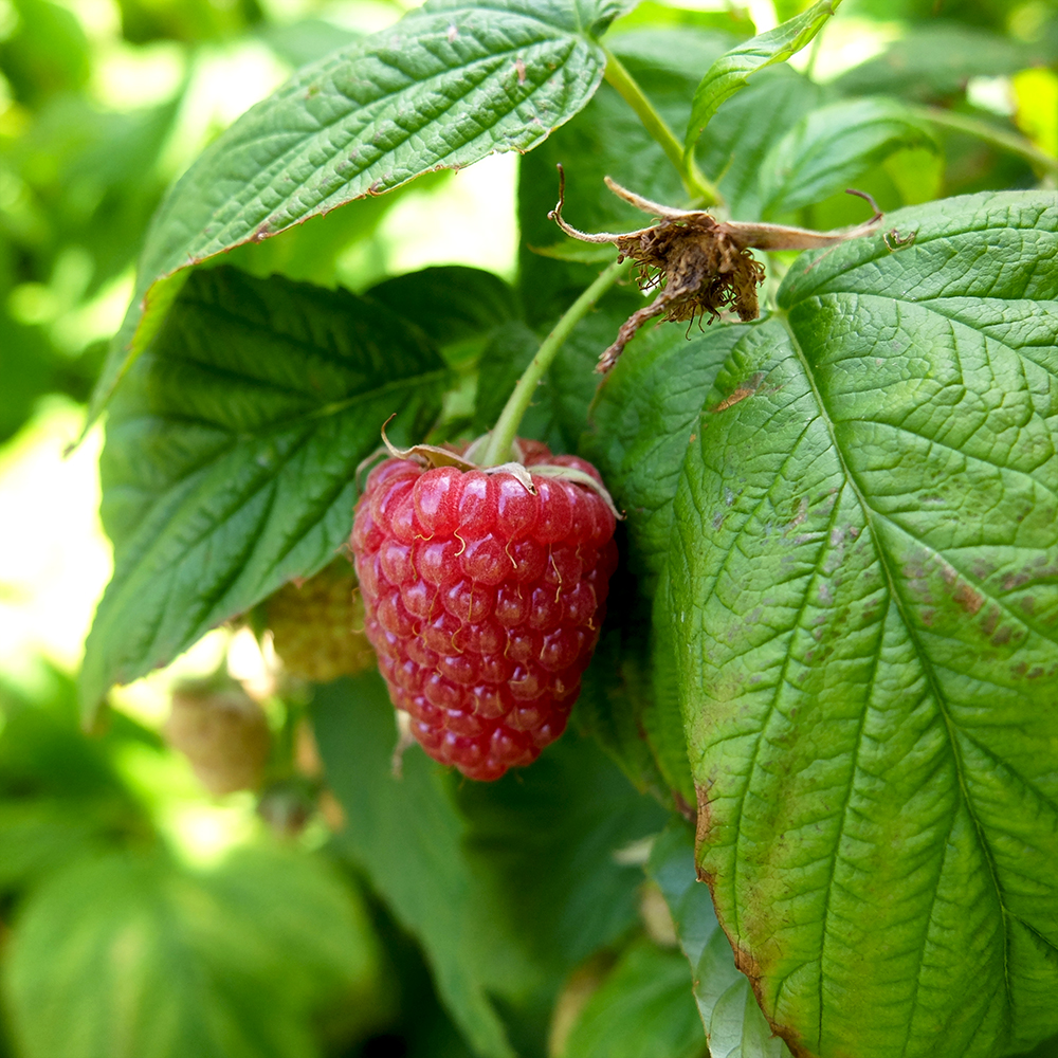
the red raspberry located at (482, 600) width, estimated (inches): 0.7
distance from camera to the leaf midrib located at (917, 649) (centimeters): 10.1
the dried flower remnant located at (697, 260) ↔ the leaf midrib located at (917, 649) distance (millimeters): 31
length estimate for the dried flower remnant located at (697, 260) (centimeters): 2.1
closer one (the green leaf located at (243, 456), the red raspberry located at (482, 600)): red raspberry
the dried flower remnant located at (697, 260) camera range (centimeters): 10.8
